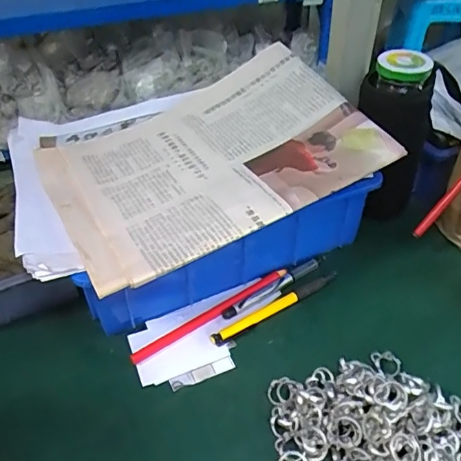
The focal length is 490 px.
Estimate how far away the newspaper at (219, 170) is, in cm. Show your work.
Edges: (68, 236), (354, 106)
True span across the view ≈ 29.3 cm
Span in the image = √((354 - 68)² + (236 - 106)²) = 314 px
Depth = focal length · true span / span in the image = 490 · 29.3 / 314 = 45.7 cm
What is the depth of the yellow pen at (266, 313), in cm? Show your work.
Edges: (213, 342), (334, 274)
True span across the view ≈ 12.7 cm
Span in the image = √((334 - 213)² + (342 - 274)²) = 139 px
Depth = focal length · true span / span in the image = 490 · 12.7 / 139 = 44.8 cm
